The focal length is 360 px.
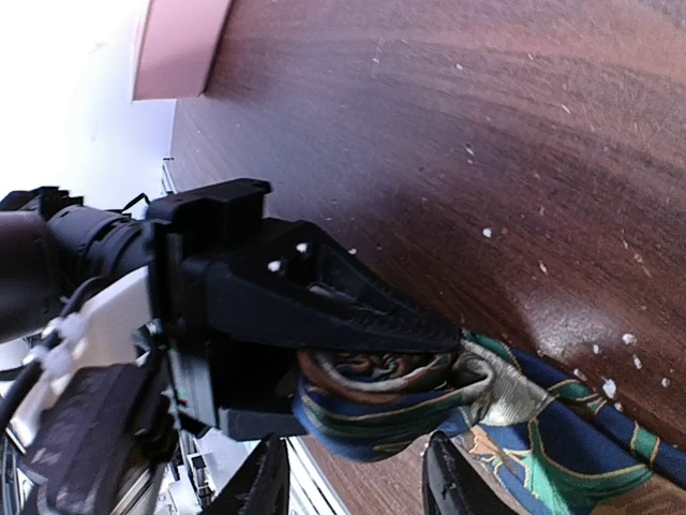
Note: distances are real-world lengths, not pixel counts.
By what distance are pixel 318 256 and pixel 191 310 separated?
5.2cm

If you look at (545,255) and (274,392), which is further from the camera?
(274,392)

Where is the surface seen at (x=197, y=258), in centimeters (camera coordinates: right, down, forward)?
(-4.7, 0.1, 10.6)

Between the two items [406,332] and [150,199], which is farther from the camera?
[150,199]

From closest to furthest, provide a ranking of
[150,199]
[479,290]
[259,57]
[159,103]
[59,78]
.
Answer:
1. [479,290]
2. [259,57]
3. [59,78]
4. [159,103]
5. [150,199]

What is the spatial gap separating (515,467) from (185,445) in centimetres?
87.3

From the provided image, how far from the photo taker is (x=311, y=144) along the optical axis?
0.19m

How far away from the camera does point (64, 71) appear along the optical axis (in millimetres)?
419

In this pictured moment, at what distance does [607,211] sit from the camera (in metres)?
0.08

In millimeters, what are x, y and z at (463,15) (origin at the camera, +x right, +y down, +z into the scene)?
(40, -84, 104)

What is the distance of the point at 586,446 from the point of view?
7.8 cm

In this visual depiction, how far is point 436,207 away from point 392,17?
0.09 metres

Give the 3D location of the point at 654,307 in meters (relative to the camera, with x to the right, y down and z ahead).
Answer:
(0.078, 0.013, 0.069)

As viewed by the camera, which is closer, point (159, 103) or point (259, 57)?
point (259, 57)

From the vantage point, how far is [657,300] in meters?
0.07

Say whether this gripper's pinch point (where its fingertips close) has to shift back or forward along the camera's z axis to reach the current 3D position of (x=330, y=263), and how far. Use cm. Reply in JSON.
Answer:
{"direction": "forward", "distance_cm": 4.4}

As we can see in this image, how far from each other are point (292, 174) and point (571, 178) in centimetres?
15.9

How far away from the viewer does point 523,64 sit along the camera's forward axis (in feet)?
0.30

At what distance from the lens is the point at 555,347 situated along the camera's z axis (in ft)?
0.30

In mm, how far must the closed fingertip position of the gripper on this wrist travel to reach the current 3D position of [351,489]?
132

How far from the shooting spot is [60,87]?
1.407 ft

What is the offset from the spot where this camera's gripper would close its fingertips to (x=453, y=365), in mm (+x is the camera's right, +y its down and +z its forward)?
(32, -20, 16)

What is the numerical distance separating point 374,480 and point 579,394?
13.0 cm

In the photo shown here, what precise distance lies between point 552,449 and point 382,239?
103mm

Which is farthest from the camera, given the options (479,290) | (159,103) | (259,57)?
(159,103)

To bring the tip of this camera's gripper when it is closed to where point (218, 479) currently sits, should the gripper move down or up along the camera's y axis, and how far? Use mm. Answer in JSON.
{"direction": "down", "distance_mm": 363}

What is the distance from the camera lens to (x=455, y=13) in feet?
0.35
